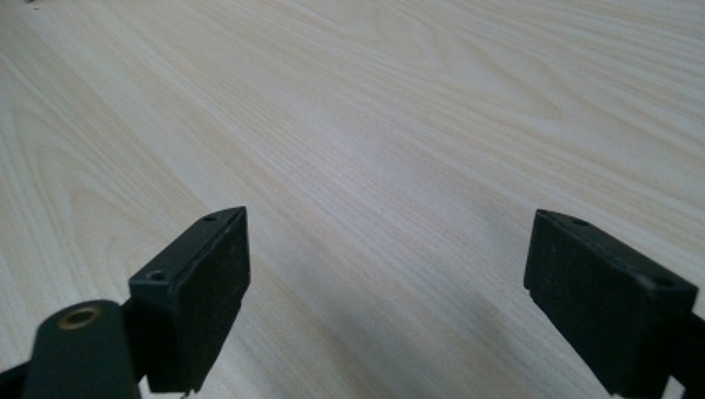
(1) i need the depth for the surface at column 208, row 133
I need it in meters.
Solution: 0.176 m
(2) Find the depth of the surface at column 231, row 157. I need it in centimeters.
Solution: 16.7 cm
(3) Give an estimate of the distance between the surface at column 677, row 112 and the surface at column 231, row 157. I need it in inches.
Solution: 7.7 in
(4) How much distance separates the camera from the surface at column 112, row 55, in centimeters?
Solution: 21.7 cm
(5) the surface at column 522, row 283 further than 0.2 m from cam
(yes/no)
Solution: no
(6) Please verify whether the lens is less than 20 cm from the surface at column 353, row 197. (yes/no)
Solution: yes
